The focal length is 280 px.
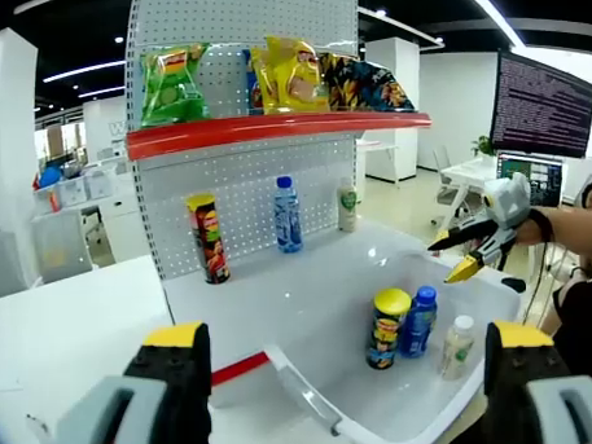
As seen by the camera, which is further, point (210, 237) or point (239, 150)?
point (239, 150)

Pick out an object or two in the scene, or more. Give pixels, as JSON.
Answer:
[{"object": "shopping basket", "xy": [372, 442]}]

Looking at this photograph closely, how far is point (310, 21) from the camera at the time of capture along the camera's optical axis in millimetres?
652

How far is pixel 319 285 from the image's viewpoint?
0.628 m

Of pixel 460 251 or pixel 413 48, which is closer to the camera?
pixel 460 251

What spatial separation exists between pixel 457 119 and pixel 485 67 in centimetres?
119.6

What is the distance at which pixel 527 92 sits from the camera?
0.601 m

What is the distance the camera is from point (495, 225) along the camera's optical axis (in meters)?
0.368

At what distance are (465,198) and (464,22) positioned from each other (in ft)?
9.688

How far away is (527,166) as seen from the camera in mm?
804

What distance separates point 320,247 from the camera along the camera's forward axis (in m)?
0.787

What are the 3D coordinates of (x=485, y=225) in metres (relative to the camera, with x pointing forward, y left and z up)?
(0.383, -0.318, -0.013)

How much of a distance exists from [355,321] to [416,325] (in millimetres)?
129

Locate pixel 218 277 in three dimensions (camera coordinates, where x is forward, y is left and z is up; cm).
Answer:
(63.6, 19.1, -13.5)

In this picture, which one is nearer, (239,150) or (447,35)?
(239,150)

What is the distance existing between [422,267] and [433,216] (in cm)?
289.7

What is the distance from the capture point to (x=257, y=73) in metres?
0.562

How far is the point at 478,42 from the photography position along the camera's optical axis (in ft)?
10.815
